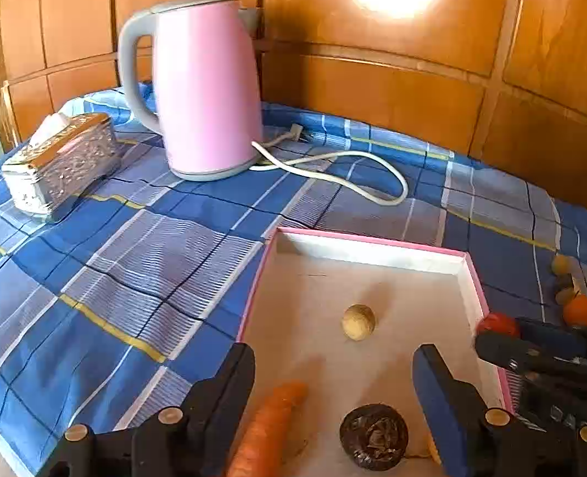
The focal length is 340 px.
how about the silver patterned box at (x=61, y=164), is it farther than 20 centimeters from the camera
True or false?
True.
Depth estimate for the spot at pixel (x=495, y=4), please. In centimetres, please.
About 32.7 centimeters.
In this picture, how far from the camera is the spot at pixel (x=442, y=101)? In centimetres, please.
About 45.4 centimeters.
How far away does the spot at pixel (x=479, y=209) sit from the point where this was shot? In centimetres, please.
About 39.5 centimeters.
